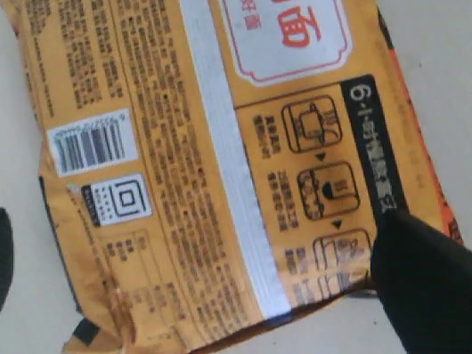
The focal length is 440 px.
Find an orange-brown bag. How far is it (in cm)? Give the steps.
Position in the image: (209, 132)
Edges: (40, 164), (402, 75)
Span in pixels = sqrt((402 - 40)^2 + (164 - 75)^2) = 373 px
Actual span ≈ 12.4 cm
Distance = focal length * actual span / span in pixels = 440 * 12.4 / 373 = 14.6 cm
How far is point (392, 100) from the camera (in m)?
0.14
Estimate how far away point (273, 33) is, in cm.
13.4
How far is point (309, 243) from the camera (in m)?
0.14
